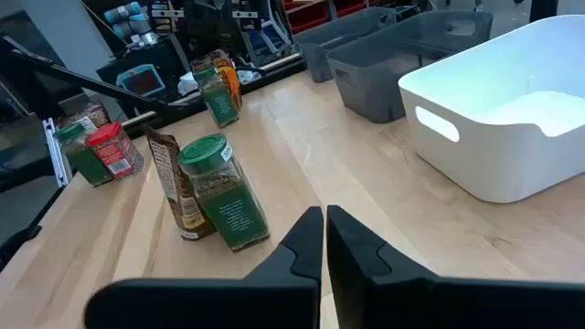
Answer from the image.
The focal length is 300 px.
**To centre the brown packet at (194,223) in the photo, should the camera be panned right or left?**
left

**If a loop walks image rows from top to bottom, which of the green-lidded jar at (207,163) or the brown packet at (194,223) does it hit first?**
the green-lidded jar

